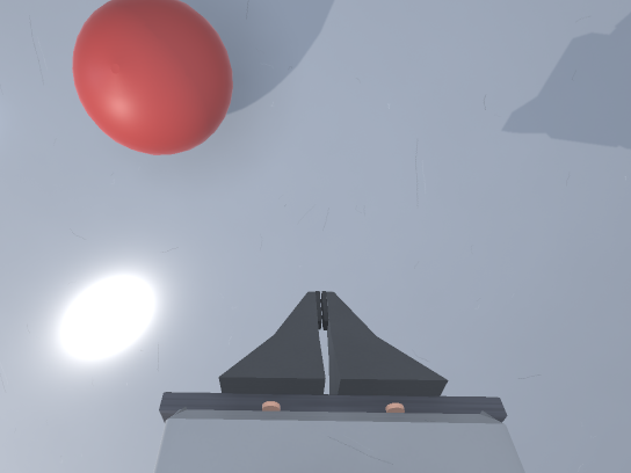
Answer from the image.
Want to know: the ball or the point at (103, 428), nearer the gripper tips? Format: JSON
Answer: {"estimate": "ball"}
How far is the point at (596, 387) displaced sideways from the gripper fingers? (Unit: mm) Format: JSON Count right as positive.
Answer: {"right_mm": 168}
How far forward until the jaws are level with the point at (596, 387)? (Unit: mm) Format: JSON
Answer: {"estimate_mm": 17}
